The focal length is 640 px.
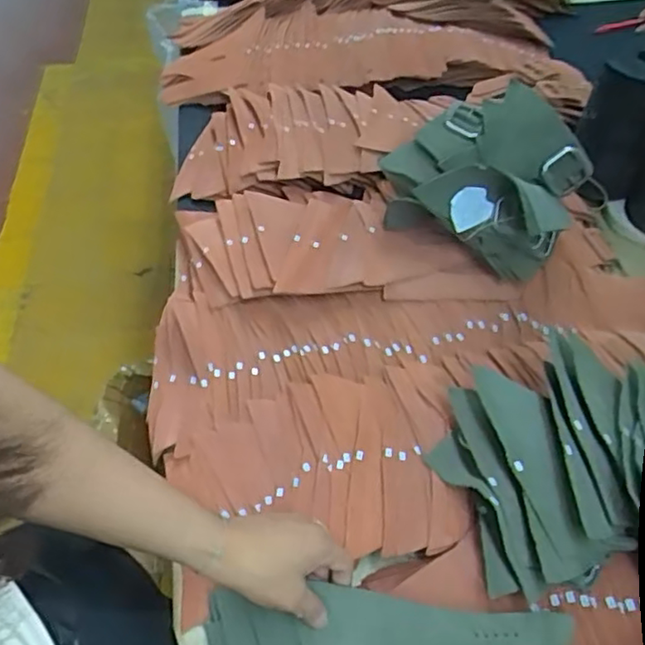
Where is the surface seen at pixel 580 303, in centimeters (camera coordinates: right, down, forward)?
(27.3, -2.0, 67.8)

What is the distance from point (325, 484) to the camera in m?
0.572

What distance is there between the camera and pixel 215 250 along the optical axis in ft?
2.347

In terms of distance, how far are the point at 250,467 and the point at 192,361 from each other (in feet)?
0.451

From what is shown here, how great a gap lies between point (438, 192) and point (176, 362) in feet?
1.065

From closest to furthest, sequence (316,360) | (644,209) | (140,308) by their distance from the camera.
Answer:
(316,360) < (644,209) < (140,308)

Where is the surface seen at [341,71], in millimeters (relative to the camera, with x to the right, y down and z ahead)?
(26, -352, 900)

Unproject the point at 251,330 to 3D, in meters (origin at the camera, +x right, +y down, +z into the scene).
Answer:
(-0.073, 0.008, 0.663)

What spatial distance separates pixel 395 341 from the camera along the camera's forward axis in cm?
64.2

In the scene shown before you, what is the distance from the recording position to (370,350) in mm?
634

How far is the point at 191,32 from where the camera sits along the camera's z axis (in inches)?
41.59

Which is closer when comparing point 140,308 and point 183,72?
point 183,72

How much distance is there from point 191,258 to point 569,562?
0.500 metres

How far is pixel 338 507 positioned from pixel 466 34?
75.2cm

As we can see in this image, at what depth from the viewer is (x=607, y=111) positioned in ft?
2.371

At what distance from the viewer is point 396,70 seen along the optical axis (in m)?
0.920

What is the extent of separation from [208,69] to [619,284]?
63.9cm

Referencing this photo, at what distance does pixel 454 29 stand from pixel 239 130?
15.57 inches

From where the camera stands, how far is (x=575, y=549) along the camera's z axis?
47.1cm

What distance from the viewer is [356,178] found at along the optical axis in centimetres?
77.6

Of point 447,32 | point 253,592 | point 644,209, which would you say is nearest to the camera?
point 253,592

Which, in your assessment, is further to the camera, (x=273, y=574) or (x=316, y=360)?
(x=316, y=360)

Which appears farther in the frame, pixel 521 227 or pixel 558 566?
pixel 521 227
